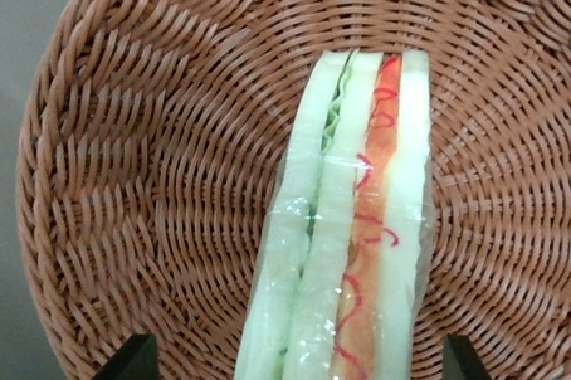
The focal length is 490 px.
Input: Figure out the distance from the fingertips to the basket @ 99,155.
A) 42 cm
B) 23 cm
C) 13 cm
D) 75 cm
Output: C)
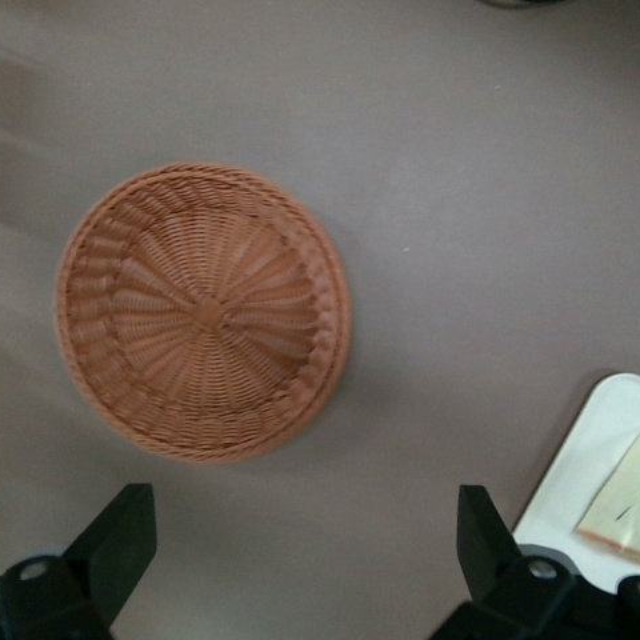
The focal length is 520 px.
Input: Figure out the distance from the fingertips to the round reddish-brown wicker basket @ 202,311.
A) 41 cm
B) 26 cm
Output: A)
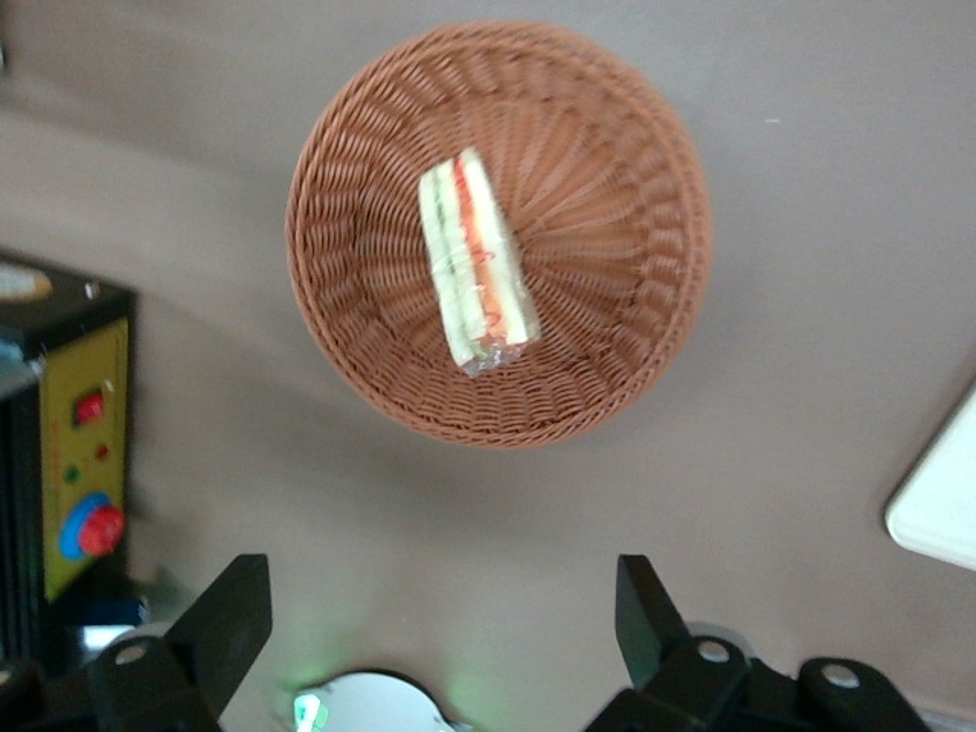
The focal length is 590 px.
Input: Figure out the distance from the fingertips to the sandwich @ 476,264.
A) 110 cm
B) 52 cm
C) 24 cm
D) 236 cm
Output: C)
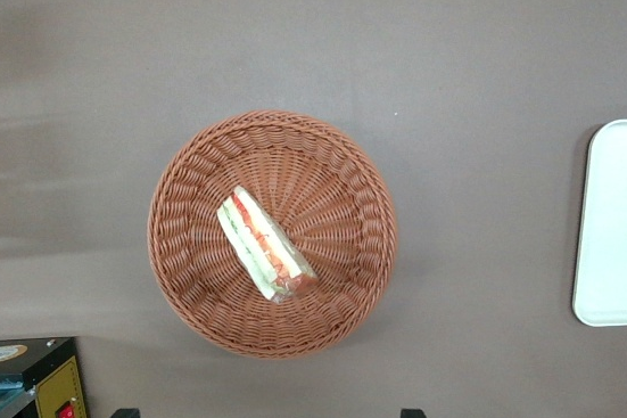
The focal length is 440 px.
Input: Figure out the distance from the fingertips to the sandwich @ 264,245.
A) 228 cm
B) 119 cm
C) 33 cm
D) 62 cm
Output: C)
